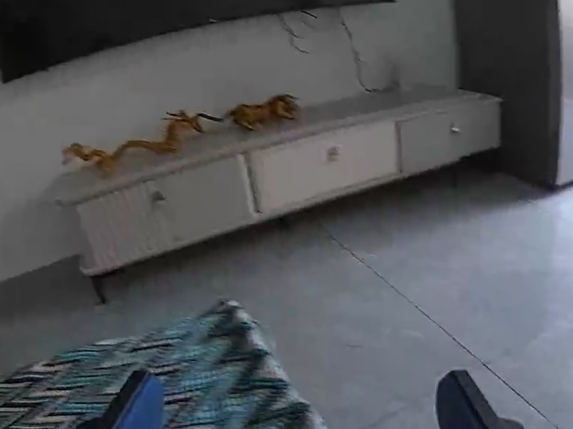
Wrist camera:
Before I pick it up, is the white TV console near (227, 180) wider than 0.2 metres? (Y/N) Y
